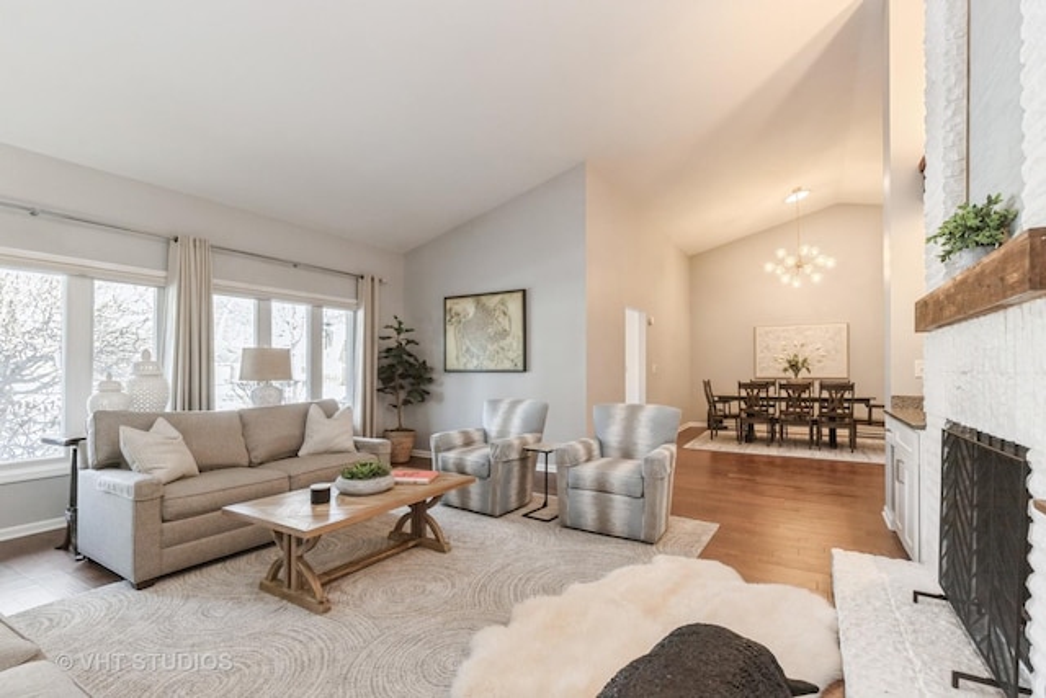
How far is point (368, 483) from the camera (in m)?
2.893
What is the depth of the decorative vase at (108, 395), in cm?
360.7
